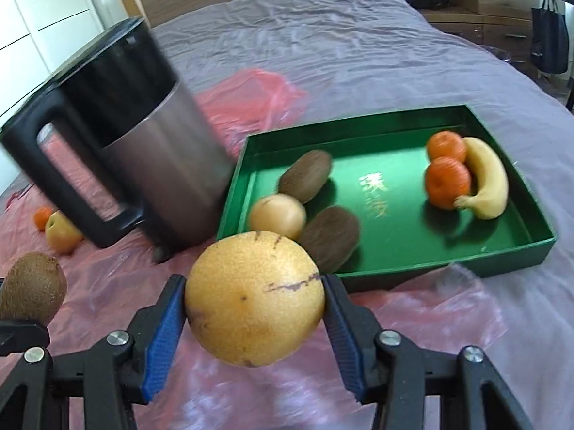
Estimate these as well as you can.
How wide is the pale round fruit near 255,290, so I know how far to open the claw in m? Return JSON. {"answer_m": 0.050}
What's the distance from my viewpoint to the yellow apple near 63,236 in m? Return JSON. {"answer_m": 0.378}
